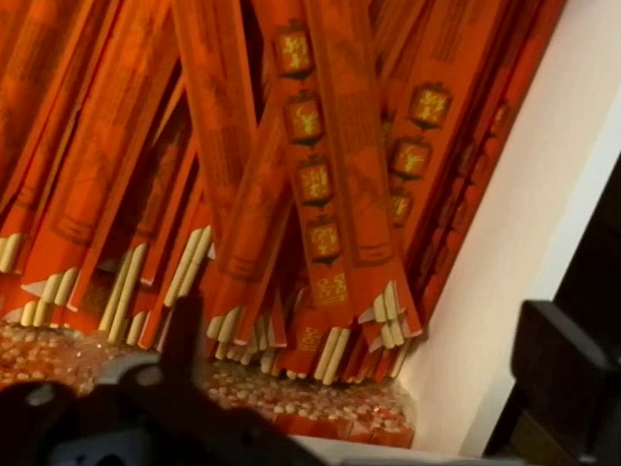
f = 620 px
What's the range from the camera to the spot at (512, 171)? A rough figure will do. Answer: around 30 centimetres
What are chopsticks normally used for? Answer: They are used for picking up and eating food.
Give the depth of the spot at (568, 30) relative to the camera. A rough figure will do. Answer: around 28 centimetres
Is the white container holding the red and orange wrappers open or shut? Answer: Open
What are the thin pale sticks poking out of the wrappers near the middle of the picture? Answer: They are chopsticks.
